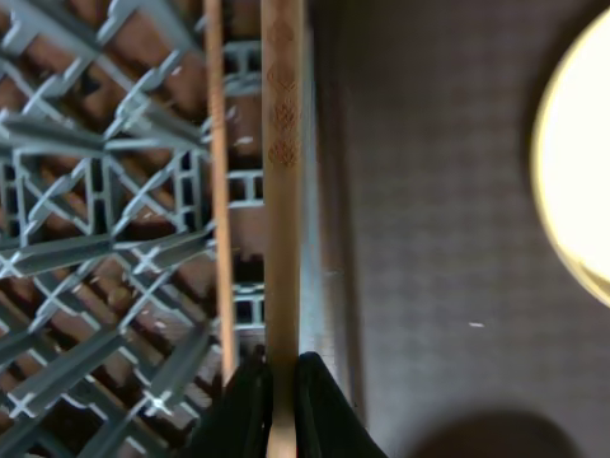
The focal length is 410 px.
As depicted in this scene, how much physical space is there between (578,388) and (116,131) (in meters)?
0.30

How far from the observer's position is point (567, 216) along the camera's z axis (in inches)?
9.26

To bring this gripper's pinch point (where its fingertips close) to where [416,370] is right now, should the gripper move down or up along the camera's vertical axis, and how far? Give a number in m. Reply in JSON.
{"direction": "down", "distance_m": 0.048}

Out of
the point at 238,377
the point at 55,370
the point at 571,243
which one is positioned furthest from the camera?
the point at 571,243

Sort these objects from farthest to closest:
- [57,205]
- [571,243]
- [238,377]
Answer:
[571,243] → [57,205] → [238,377]

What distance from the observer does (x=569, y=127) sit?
231mm

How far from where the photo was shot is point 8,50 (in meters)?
0.21

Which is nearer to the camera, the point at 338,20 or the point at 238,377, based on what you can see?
the point at 238,377

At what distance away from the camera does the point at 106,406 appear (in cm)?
22.9

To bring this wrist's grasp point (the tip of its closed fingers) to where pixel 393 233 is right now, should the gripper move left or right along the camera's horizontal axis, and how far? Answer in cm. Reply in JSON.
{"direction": "right", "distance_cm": 5.7}

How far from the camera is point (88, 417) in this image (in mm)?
236

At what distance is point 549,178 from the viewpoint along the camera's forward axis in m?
0.23

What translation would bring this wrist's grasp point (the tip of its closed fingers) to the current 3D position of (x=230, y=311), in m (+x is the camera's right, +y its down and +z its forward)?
(-0.033, 0.011, 0.127)

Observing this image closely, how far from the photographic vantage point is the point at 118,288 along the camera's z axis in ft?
0.75

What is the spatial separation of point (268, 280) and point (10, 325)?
0.700 ft

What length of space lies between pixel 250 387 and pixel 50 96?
21.3 cm

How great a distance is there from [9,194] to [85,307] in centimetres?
7.6

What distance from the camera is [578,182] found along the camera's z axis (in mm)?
235

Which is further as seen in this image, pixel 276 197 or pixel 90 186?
pixel 90 186

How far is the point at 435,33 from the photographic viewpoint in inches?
8.98

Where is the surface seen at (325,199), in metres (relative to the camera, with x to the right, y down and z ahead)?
(0.011, -0.017, 0.232)

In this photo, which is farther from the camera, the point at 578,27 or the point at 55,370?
the point at 578,27

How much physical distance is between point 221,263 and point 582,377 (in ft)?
0.71

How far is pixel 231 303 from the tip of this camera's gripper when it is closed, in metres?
0.13

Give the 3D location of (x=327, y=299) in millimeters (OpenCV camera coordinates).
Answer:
(12, 40, 237)

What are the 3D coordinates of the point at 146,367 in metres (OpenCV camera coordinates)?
(-0.090, 0.078, 0.227)

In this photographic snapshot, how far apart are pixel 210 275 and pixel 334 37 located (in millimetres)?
148
